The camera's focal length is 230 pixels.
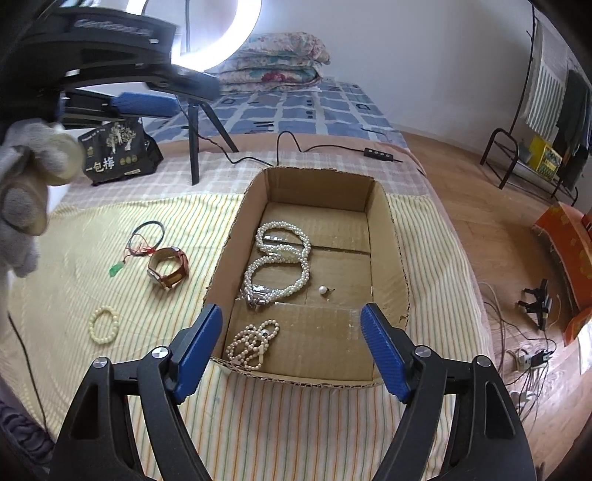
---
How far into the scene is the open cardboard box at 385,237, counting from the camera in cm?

The depth of the open cardboard box at 385,237 is 25.0 centimetres.

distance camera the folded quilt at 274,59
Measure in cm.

In camera coordinates, the folded quilt at 274,59 has a depth of 78.2 centimetres.

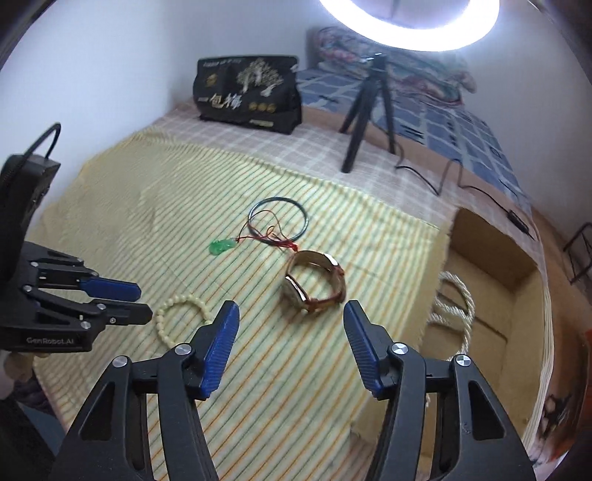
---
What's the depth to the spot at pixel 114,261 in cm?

In this image, the depth of the spot at pixel 114,261 is roughly 22.0 centimetres.

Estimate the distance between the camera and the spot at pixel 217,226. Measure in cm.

The estimated depth of the spot at pixel 217,226 from the camera is 25.5 centimetres.

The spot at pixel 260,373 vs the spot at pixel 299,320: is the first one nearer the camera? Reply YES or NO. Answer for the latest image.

YES

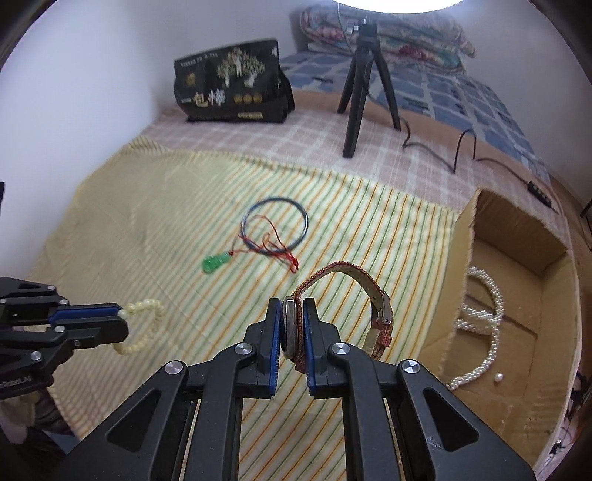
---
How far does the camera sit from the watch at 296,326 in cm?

The depth at the watch at 296,326 is 10.0 centimetres.

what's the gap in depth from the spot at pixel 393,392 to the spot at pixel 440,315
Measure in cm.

The camera's distance to the spot at pixel 440,315 is greater than its distance to the spot at pixel 393,392 by 8.0 centimetres.

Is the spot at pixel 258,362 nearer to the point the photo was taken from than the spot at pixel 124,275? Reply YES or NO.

YES

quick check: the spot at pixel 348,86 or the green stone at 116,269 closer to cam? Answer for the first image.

Between the spot at pixel 348,86 and the green stone at 116,269, the one that comes first in depth is the green stone at 116,269.

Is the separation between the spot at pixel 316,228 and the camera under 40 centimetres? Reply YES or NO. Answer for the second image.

YES

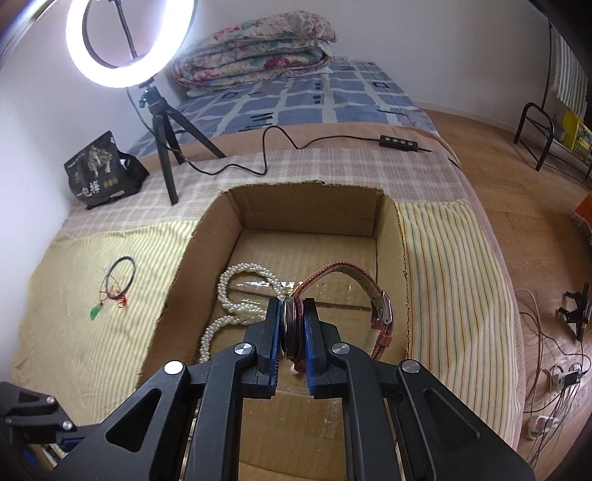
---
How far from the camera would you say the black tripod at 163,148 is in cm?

From the lens, the black tripod at 163,148 is about 30.2 centimetres away.

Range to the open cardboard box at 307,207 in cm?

The picture puts the open cardboard box at 307,207 at a depth of 22.2 centimetres.

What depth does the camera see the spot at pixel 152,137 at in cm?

The z-distance from the camera to the spot at pixel 152,137 is 64.7 centimetres.

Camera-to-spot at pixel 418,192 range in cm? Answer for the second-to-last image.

The camera sees the spot at pixel 418,192 at a depth of 24.0 centimetres.

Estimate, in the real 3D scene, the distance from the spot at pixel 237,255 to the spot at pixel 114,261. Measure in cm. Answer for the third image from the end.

A straight line from the spot at pixel 237,255 to the spot at pixel 114,261 would be 16.3 centimetres long.

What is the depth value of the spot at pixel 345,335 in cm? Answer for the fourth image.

The spot at pixel 345,335 sits 17.8 centimetres from the camera.

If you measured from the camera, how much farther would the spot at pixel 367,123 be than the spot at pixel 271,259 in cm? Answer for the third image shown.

Seen from the camera, the spot at pixel 367,123 lies further off than the spot at pixel 271,259 by about 11.7 centimetres.

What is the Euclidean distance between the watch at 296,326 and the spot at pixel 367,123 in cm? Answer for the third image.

Measured point to point, the watch at 296,326 and the spot at pixel 367,123 are 35.5 centimetres apart.

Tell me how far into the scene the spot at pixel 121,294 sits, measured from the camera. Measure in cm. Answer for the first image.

The camera sees the spot at pixel 121,294 at a depth of 24.5 centimetres.

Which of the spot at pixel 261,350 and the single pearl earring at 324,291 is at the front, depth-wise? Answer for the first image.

Of the single pearl earring at 324,291 and the spot at pixel 261,350, the one nearer the lens is the spot at pixel 261,350.

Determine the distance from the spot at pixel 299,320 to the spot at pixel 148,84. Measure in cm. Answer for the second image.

Measured in 3D, the distance from the spot at pixel 299,320 to the spot at pixel 148,84 is 59.8 centimetres.

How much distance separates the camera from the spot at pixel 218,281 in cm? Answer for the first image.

From the lens, the spot at pixel 218,281 is about 20.6 centimetres away.

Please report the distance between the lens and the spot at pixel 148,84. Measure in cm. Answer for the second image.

Along the camera's viewing axis, the spot at pixel 148,84 is 36.3 centimetres out.

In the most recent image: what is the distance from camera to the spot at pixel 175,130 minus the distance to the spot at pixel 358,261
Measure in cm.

The extra depth of the spot at pixel 175,130 over the spot at pixel 358,261 is 38.4 centimetres.

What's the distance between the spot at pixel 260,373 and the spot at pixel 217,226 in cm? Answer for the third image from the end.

The straight-line distance between the spot at pixel 260,373 and the spot at pixel 217,226 is 16.6 centimetres.

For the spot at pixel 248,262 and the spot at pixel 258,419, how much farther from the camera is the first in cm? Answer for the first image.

The distance from the camera to the spot at pixel 248,262 exceeds that to the spot at pixel 258,419 by 10.8 centimetres.

